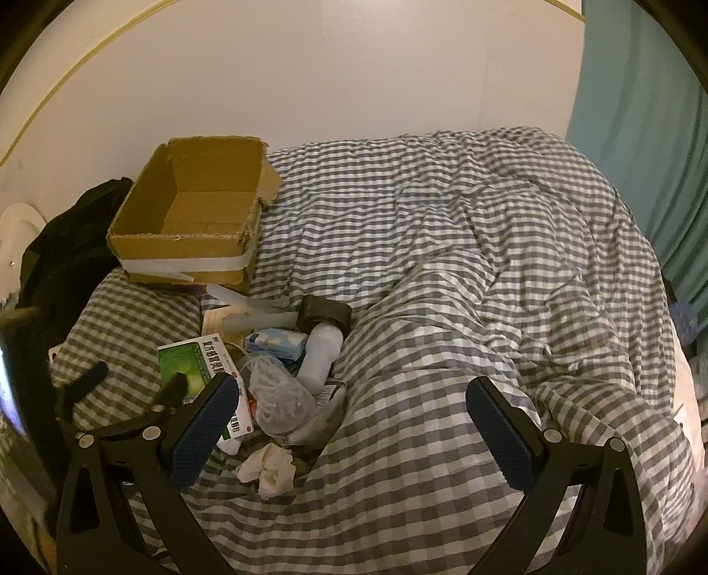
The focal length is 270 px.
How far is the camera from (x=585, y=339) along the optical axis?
0.203 meters

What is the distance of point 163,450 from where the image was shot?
2.00 inches

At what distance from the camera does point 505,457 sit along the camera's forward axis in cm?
6.6

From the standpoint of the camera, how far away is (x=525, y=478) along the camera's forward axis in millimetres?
53

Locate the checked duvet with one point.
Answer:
(465, 274)

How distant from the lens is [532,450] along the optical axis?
5.4cm
